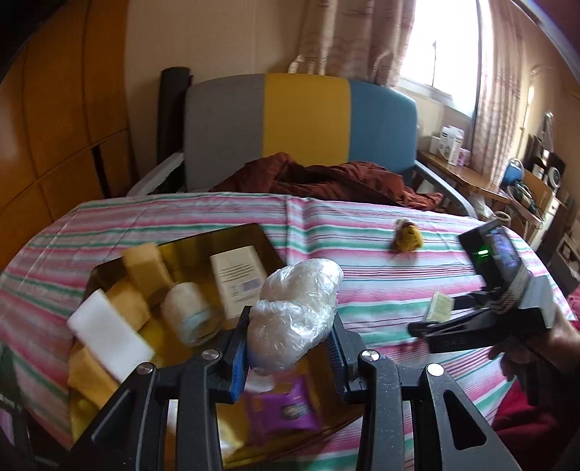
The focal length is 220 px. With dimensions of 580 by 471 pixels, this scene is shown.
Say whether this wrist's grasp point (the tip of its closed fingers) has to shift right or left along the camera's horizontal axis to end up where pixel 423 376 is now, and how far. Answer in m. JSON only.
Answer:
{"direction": "right", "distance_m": 0.050}

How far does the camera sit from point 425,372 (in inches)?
2.43

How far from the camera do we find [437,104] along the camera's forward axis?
960mm

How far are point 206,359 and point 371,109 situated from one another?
3.599 feet

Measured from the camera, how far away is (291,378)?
0.582 feet

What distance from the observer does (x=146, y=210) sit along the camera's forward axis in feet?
1.481

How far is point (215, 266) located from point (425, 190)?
150.3 centimetres

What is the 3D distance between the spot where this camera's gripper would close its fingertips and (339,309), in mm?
160

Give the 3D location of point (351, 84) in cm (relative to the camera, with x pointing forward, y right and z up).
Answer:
(77.0, 28.5, 76.9)

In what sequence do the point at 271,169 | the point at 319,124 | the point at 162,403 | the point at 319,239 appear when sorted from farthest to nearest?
the point at 319,124 → the point at 271,169 → the point at 319,239 → the point at 162,403

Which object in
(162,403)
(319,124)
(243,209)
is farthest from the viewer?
(319,124)

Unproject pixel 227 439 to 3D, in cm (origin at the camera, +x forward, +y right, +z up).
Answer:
(14.8, -5.7, -17.4)

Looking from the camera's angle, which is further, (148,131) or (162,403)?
(148,131)

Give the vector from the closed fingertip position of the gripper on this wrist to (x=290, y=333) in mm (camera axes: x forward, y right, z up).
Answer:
(-46, 1, 3)

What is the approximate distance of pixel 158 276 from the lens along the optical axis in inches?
9.56

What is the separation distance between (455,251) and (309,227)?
0.336 meters

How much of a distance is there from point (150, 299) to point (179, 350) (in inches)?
3.13

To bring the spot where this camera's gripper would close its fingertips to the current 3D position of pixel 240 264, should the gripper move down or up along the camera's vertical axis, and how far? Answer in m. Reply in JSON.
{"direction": "up", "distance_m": 0.022}

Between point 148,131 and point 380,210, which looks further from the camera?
point 148,131

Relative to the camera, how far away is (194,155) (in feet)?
2.921

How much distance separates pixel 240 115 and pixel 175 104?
14.92 inches

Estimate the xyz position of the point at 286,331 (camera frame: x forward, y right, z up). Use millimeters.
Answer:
(85, -1, -31)

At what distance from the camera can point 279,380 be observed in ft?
0.579

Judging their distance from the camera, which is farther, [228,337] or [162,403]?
[228,337]

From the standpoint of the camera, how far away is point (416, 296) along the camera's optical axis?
0.963 ft

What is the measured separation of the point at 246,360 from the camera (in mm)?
85

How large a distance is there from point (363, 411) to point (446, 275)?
1.031ft
